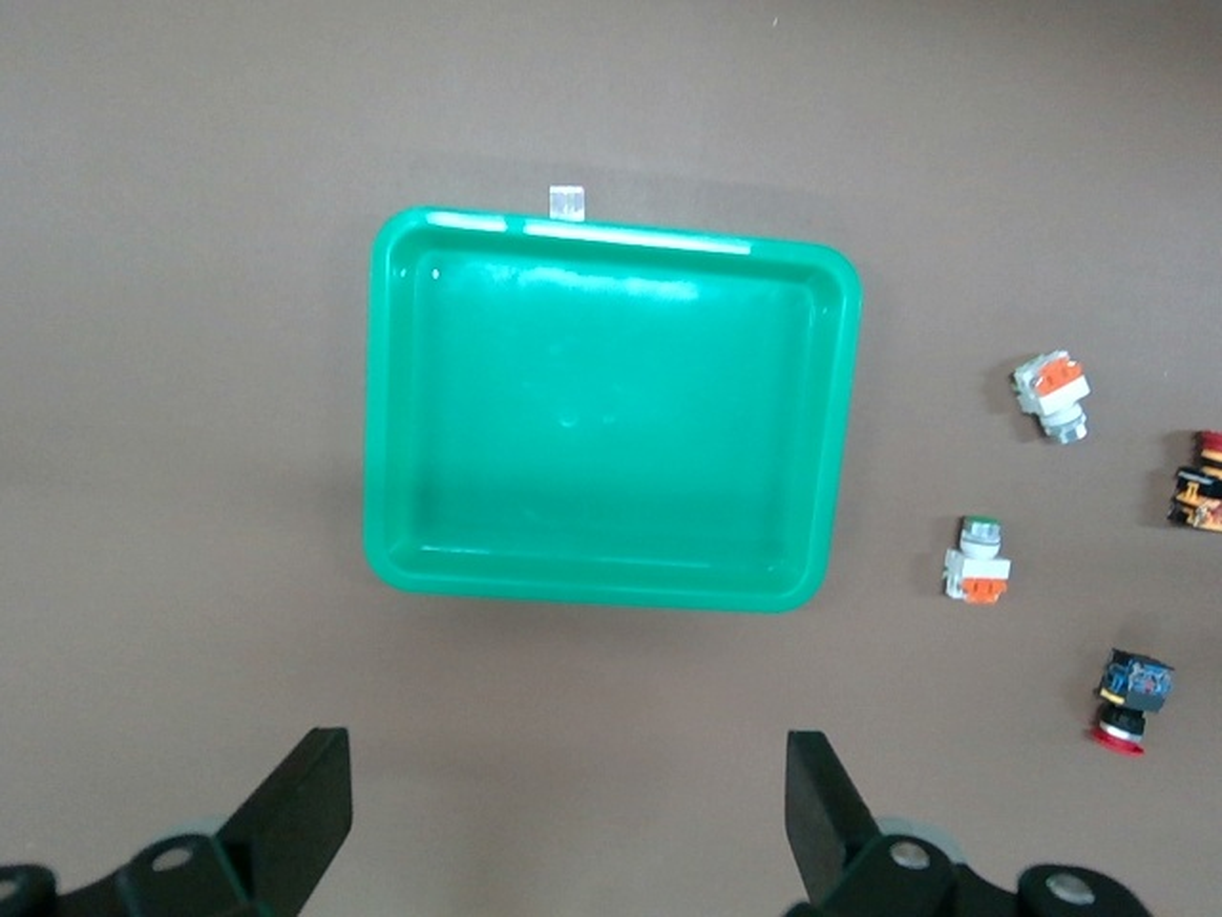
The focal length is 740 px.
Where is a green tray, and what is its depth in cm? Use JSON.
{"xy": [608, 405], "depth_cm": 53.7}
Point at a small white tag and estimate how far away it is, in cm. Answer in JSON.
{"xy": [566, 195], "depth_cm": 51.0}
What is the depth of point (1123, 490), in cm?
57.6
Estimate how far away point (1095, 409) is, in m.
0.562
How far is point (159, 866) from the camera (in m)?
0.101
